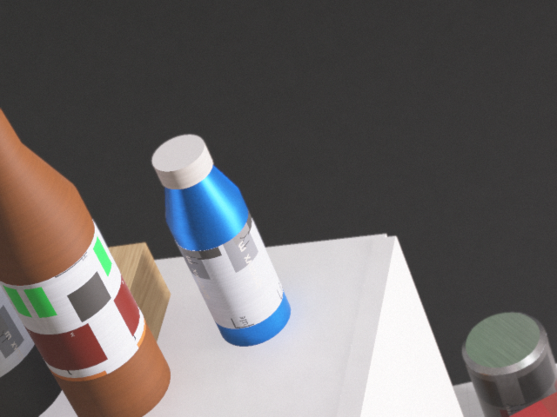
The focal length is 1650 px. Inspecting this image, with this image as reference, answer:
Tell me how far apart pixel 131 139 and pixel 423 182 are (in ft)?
2.14

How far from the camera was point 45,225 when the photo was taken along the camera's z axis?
33.32 inches

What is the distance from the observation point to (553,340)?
240.3 centimetres

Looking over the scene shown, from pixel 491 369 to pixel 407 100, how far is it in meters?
1.75

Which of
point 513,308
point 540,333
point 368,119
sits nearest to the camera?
point 540,333

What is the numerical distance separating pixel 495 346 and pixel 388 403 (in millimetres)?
353

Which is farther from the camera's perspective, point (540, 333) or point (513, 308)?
point (513, 308)

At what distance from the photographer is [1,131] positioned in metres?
0.83

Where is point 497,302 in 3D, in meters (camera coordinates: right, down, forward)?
(0.332, 0.143, 2.500)

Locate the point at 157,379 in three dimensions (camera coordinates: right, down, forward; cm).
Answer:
(-6.8, 9.7, 93.2)

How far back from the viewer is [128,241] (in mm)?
2913

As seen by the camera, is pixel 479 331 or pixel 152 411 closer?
pixel 152 411

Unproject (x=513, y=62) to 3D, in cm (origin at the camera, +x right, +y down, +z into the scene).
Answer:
(41.9, -26.1, 294.6)

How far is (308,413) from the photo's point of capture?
890mm

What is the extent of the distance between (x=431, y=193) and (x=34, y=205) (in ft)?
6.37

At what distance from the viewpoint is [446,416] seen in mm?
1038

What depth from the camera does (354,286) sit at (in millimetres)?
956

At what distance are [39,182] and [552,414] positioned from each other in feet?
1.39

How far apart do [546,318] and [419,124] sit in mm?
571

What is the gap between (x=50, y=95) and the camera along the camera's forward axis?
11.050ft

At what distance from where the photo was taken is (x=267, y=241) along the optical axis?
9.143ft

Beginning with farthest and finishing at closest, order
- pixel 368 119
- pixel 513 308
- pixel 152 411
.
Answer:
pixel 368 119 > pixel 513 308 > pixel 152 411
